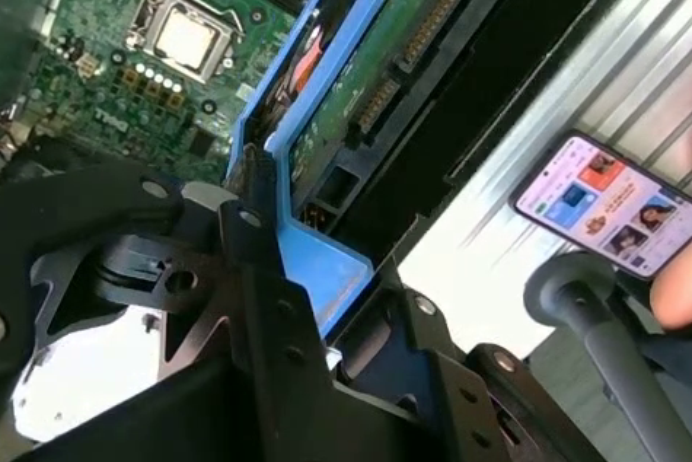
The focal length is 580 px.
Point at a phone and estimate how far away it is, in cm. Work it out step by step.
Pixel: (582, 191)
Edges: (587, 249), (636, 165)
Apparent size = √((636 - 587)² + (249 - 165)²) = 97 px
Real size ≈ 7.9 cm
Depth = focal length · real size / apparent size = 580 · 7.9 / 97 = 47.2 cm
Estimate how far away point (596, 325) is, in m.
0.478
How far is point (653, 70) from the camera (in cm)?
43.2
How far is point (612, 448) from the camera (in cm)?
189.9
